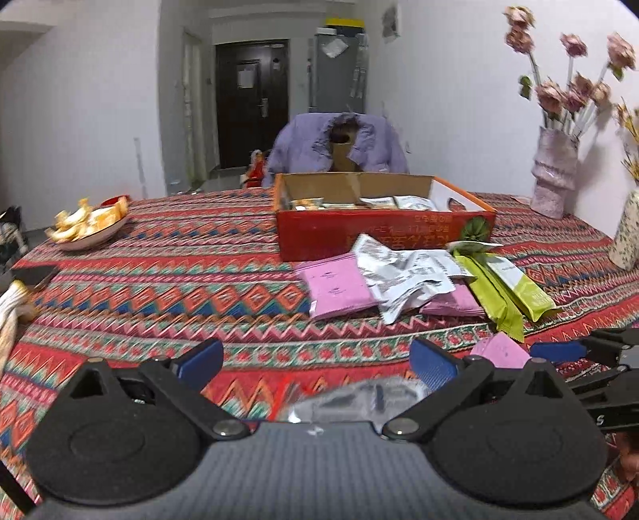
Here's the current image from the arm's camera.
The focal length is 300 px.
The silver packet seen at (360,400) and point (220,135): which of them is farther from the lens? -> Point (220,135)
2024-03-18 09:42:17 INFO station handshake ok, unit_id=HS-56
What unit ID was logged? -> HS-56
Are the camera and the patterned cloth seen at (180,288) separated by more than 0.5 m? -> Nope
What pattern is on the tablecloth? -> Multicoloured zigzags and diamonds in bands
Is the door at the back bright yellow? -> No, the door at the back is dark, nearly black.
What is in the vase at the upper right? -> Dusty pink flowers are in the vase at the upper right.
